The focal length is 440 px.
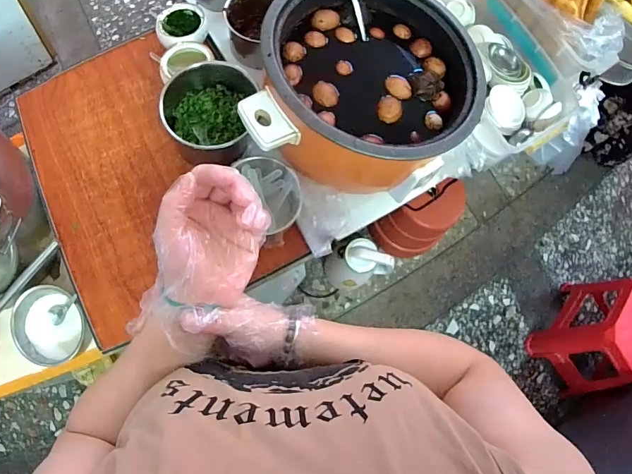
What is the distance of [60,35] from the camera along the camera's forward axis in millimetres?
1565

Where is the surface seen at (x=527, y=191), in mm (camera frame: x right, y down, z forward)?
(961, -172, 1777)

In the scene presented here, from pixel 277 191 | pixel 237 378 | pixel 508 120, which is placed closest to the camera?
pixel 237 378

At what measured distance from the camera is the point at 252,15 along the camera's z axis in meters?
0.806

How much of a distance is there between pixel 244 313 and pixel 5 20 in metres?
1.589

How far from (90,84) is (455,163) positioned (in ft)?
2.535

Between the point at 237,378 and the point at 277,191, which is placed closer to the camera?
the point at 237,378

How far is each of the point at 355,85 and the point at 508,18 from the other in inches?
21.65

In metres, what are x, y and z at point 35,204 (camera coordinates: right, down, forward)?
(-0.539, -0.053, 0.715)

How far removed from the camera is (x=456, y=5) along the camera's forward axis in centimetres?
91.1

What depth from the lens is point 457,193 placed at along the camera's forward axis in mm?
1372

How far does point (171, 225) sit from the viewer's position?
1.039 ft

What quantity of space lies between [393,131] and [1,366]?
91.3cm

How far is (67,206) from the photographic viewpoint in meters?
0.719

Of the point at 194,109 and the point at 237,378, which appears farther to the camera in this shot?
the point at 194,109

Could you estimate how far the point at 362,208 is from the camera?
77.2 cm

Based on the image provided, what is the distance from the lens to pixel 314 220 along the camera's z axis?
73.5 centimetres

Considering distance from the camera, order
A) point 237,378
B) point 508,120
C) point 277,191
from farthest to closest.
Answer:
point 508,120 → point 277,191 → point 237,378

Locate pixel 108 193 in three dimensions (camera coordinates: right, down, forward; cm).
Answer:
(-38.5, -7.7, 74.2)

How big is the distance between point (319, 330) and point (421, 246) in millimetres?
1224

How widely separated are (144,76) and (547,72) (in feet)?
2.974

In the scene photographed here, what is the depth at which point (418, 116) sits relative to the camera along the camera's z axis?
0.682 m
